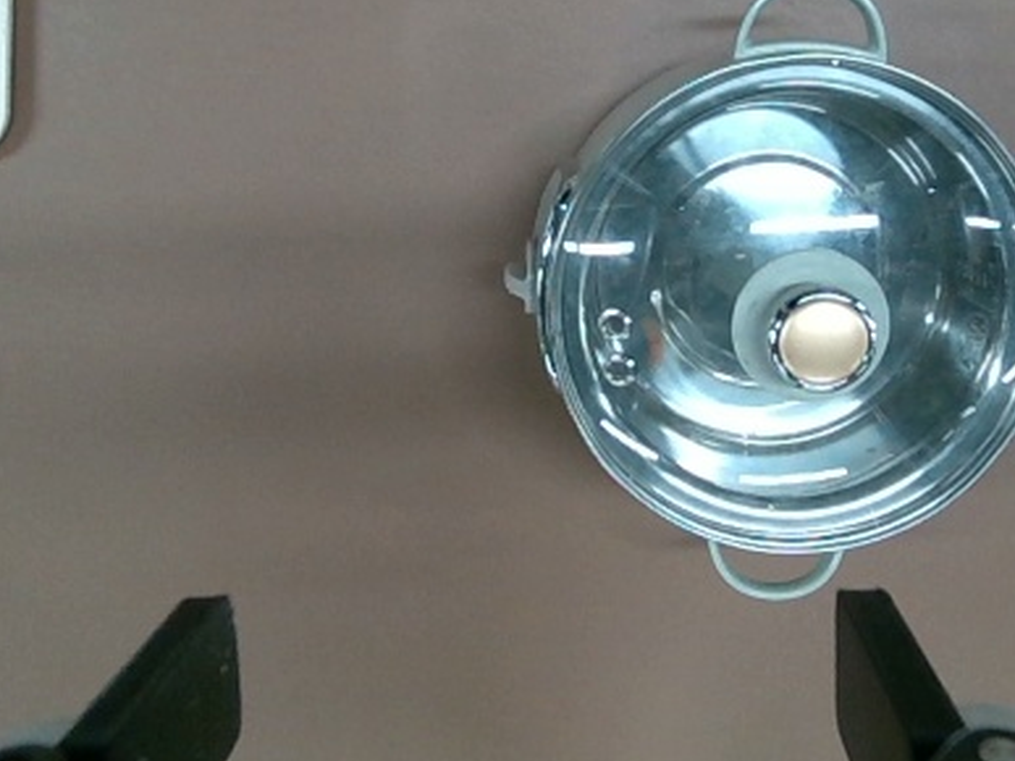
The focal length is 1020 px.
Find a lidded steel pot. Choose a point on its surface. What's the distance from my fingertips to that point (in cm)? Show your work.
Where the fingertips would meet: pixel (537, 610), depth ≈ 16.4 cm
Lidded steel pot: pixel (801, 303), depth ≈ 42.8 cm
Forward = object depth - fingertip depth = 42.8 - 16.4 = 26.4 cm
Right of the fingertips ≈ 9.4 cm
Down from the fingertips ≈ -3.3 cm
Straight-line distance = sqrt(forward^2 + right^2 + down^2) = sqrt(26.4^2 + 9.4^2 + (-3.3)^2) = 28.2 cm
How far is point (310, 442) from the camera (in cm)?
61.5
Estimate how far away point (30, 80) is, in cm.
58.8
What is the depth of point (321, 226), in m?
0.60
